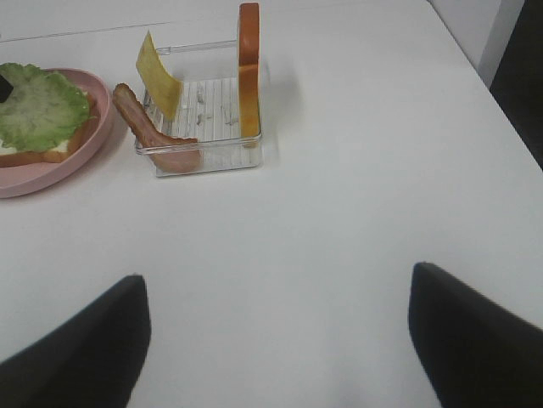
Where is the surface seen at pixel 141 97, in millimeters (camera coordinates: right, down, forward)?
(-171, -121, 560)

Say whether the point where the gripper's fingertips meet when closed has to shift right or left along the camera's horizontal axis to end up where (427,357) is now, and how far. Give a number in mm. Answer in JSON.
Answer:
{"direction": "right", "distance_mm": 36}

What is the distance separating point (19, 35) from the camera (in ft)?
2.237

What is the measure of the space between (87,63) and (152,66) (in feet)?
0.549

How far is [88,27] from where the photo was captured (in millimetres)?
683

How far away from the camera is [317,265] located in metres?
0.383

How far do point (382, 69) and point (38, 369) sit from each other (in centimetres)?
56.2

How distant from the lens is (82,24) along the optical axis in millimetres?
692

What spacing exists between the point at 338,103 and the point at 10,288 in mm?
403

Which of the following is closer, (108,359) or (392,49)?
(108,359)

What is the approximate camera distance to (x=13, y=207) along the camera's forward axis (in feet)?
1.495

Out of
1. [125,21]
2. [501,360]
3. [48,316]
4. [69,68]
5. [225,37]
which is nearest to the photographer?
[501,360]

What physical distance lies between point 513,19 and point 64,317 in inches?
22.93

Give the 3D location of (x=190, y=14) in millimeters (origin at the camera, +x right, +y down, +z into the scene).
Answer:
(-131, -281, 689)

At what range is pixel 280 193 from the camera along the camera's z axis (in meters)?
0.442

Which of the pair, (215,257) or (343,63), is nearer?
(215,257)

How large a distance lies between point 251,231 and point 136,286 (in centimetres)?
30.6

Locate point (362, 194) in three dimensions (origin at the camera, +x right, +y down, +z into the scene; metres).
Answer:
(0.093, 0.005, 0.433)

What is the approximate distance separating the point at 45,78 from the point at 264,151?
10.68 inches

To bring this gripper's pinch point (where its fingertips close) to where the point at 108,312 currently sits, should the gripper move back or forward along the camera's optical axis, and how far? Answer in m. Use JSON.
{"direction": "back", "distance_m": 0.023}

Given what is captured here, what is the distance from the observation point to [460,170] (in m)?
0.445

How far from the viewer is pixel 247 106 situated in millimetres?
438

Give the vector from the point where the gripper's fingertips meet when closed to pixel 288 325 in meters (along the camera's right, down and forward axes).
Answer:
(0.009, 0.072, 0.233)

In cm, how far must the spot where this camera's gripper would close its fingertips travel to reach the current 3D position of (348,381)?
23.2

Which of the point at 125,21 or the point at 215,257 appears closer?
the point at 215,257

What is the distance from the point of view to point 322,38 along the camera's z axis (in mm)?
624

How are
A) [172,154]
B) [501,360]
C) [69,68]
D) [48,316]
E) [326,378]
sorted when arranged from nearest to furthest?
1. [501,360]
2. [326,378]
3. [48,316]
4. [172,154]
5. [69,68]
